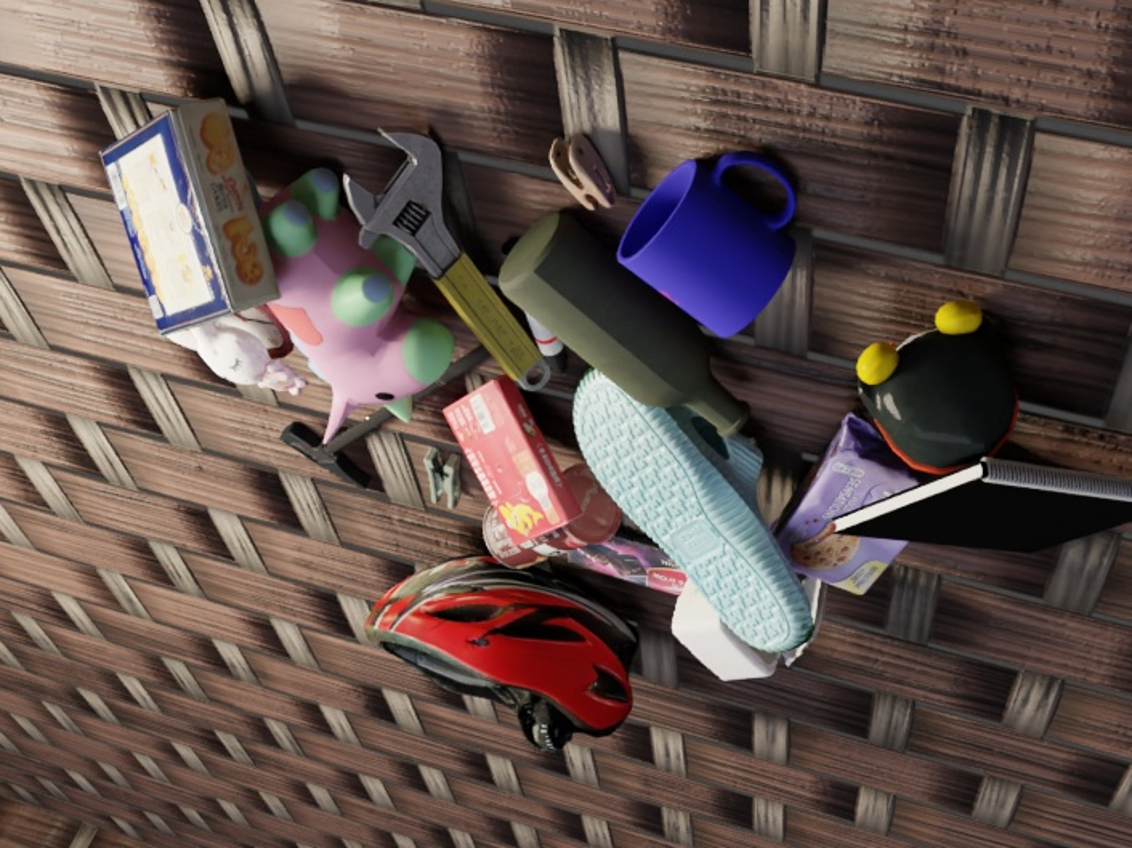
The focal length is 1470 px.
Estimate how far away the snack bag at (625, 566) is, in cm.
136.9
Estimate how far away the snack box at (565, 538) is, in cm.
130.4
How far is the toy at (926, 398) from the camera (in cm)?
98.3
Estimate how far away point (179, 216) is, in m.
1.031
